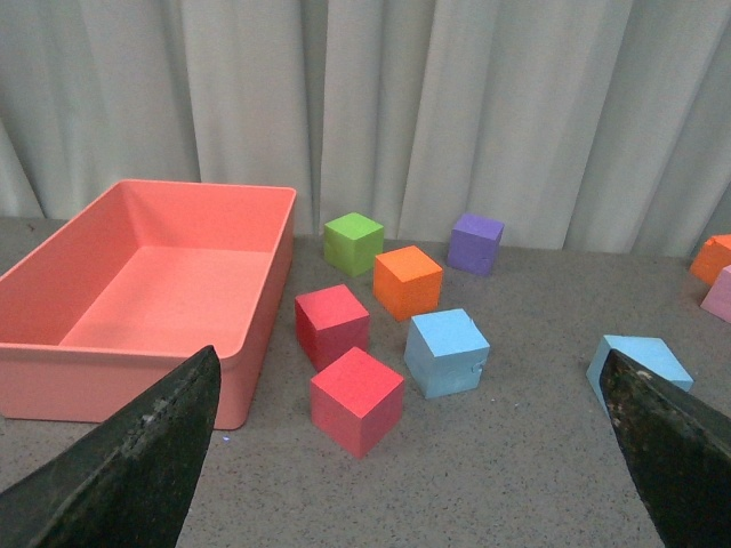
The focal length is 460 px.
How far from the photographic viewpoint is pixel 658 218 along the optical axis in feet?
2.338

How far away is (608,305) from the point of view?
616 millimetres

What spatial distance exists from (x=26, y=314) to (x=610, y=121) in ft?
2.456

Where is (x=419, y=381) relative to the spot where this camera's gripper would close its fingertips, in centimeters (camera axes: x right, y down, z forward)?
(4.6, 8.5, 36.2)

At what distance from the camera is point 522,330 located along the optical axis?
1.833ft

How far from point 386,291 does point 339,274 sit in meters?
0.102

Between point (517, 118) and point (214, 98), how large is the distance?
1.383 ft

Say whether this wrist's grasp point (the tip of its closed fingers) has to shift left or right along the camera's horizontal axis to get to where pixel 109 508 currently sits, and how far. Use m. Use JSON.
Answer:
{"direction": "left", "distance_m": 0.046}

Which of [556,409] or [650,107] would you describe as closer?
[556,409]

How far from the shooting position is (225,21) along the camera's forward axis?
57.3 cm

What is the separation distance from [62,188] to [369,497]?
2.251 feet

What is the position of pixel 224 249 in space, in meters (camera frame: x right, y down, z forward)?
(-0.208, -0.046, 0.676)

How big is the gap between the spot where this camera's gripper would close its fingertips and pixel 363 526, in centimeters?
29.5

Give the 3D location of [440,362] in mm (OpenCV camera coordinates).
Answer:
(71, 77, 428)

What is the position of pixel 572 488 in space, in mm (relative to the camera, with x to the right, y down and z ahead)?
(176, 175, 381)

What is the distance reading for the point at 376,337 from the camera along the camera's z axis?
1.748 feet

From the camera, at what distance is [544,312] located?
591 millimetres

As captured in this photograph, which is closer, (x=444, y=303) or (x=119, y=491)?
(x=119, y=491)

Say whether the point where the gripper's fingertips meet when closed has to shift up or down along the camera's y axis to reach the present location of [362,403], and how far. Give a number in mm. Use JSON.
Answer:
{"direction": "down", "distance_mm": 82}

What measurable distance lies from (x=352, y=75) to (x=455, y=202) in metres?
0.238

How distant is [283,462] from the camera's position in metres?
0.387

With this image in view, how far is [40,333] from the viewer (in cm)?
46.1

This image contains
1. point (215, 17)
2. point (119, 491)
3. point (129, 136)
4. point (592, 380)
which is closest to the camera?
point (119, 491)

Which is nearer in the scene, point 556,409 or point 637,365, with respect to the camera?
point 637,365

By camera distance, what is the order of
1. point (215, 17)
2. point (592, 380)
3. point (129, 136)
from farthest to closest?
point (129, 136) → point (215, 17) → point (592, 380)

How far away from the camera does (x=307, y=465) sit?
0.386m

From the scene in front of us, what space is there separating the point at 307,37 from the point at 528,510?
0.589m
